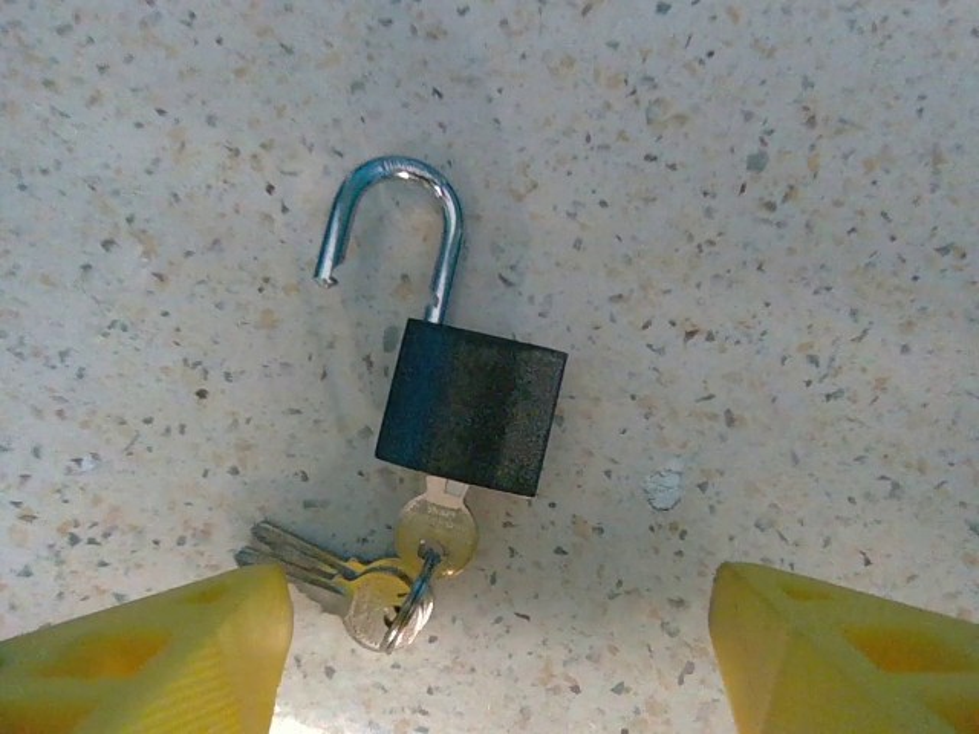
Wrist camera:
If paint floods the photo upward from the bottom, does the key at <375, 589> stay clear of it longer than the padlock?
No
Would the shackle have a smaller row number than the padlock in an image array where row 0 is the top?
Yes
A caption banner slides in from one edge of the photo. From which edge, top or bottom, must it come to cover the shackle before the key at <375, 589>?
Top
